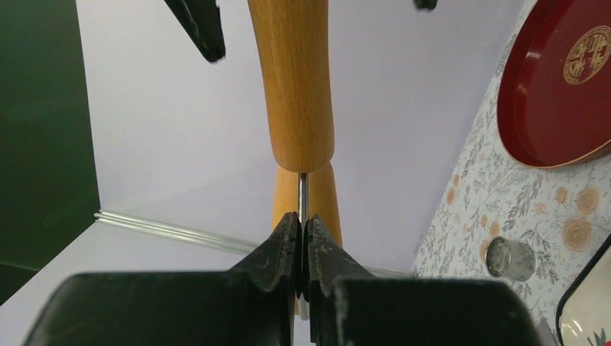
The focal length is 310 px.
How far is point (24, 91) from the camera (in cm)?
112.1
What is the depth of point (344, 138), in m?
0.73
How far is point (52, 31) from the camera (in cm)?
98.9
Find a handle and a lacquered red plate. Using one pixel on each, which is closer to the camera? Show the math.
Handle: pixel (289, 21), depth ≈ 9.8 cm
Lacquered red plate: pixel (554, 93), depth ≈ 43.6 cm
Depths: 9.8 < 43.6
Closer: handle
